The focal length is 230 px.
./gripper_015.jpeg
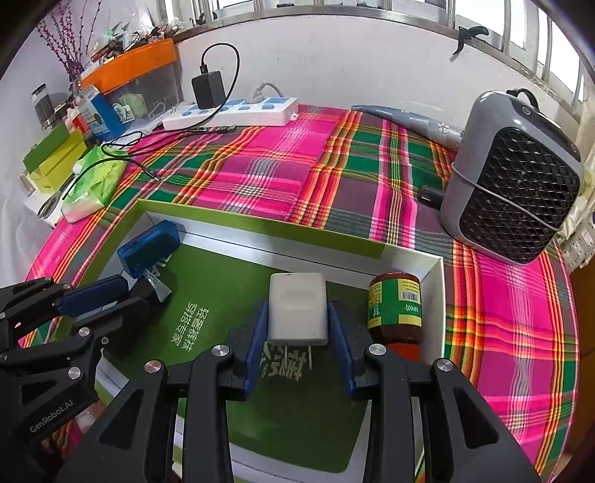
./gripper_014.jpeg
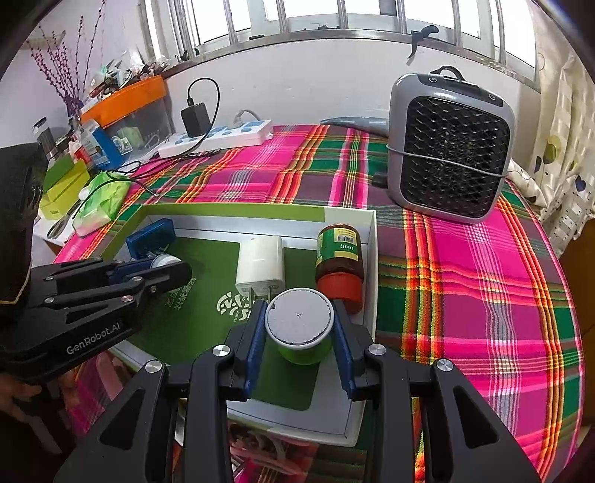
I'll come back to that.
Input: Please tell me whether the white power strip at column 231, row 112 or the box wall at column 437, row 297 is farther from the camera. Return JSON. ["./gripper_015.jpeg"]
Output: {"estimate": "white power strip"}
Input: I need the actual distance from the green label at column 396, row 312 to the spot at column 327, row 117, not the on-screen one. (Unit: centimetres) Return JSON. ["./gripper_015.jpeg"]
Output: {"estimate_cm": 32.1}
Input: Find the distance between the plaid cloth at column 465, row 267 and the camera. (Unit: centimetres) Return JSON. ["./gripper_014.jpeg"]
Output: {"estimate_cm": 15.1}
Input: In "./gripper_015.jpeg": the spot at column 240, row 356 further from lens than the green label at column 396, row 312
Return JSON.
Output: {"estimate": false}
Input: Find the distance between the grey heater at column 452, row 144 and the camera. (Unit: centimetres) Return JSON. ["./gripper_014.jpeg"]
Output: {"estimate_cm": 13.5}
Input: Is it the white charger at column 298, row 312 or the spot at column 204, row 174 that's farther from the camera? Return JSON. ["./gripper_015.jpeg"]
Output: {"estimate": "spot at column 204, row 174"}
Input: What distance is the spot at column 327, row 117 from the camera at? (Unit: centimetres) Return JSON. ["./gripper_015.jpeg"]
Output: {"estimate_cm": 31.6}
